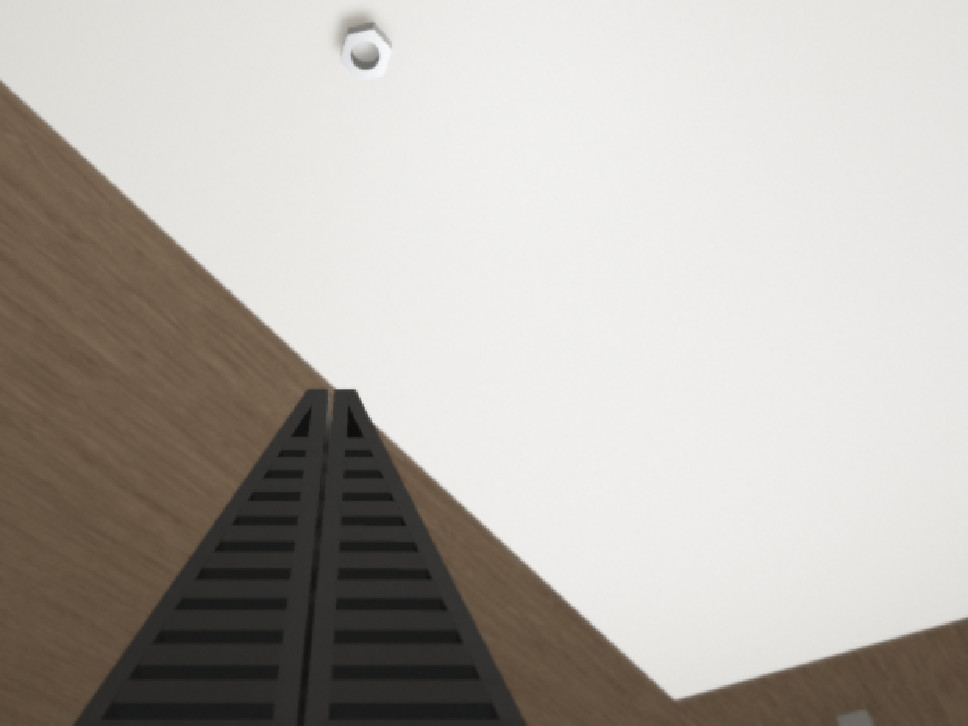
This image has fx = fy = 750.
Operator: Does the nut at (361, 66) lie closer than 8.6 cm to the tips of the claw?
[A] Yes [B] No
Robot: [B] No
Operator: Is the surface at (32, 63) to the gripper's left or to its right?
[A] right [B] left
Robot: [B] left
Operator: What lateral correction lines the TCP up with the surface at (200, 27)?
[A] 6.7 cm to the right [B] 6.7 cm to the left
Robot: [B] 6.7 cm to the left
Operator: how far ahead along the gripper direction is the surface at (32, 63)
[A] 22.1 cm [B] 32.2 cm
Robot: [A] 22.1 cm
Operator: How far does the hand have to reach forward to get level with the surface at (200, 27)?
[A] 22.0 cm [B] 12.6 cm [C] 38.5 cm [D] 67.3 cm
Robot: [A] 22.0 cm
